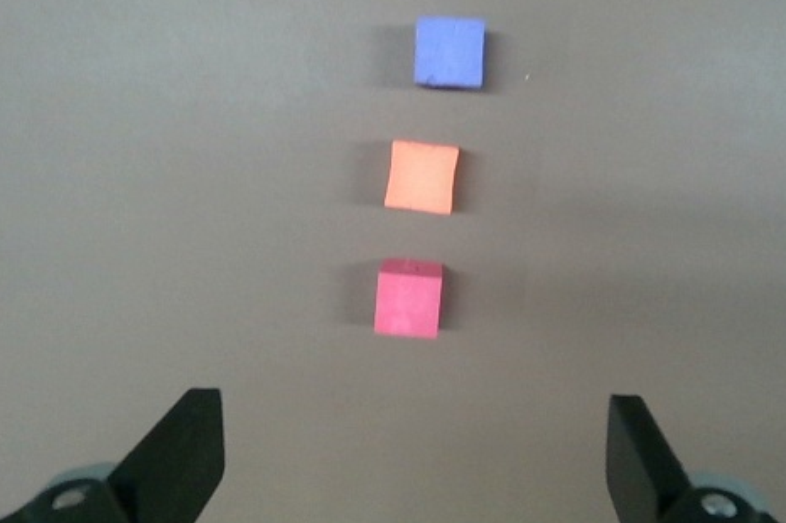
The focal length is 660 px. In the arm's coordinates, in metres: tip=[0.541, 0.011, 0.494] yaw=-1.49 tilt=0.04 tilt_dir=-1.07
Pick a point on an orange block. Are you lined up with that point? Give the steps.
Orange block: at (424, 167)
Spot straight below the gripper: (431, 210)
Offset right in the picture ≈ -0.005 m
Offset up in the picture ≈ 0.046 m
Picture right, in the arm's axes = (cos(yaw), sin(yaw)) = (cos(-1.49), sin(-1.49)) = (0.081, -0.997)
Picture up, in the arm's axes = (-sin(yaw), cos(yaw)) = (0.997, 0.081)
Move = offset right * picture right + offset up * picture up = -0.005 * (0.081, -0.997) + 0.046 * (0.997, 0.081) = (0.045, 0.009) m
Goal = tip + move = (0.541, 0.011) + (0.045, 0.009) = (0.586, 0.020) m
Distance to move = sqrt(0.045^2 + 0.009^2) = 0.046 m
Lined up (within 0.02 m)? 0.046 >= 0.02, so no
